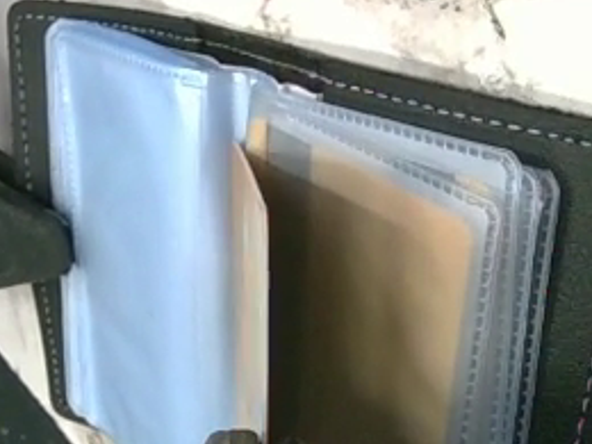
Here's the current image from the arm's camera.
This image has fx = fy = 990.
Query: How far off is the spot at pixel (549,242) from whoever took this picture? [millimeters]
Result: 121 mm
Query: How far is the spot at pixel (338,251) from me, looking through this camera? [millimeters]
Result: 154 mm
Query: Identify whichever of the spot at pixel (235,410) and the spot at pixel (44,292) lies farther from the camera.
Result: the spot at pixel (44,292)
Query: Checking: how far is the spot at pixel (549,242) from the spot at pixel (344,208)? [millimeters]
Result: 39 mm
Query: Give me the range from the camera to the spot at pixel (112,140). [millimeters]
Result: 199 mm
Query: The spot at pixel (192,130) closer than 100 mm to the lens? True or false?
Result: false
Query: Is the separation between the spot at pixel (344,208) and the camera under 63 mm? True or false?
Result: false
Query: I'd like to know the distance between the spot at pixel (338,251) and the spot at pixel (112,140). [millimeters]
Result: 66 mm
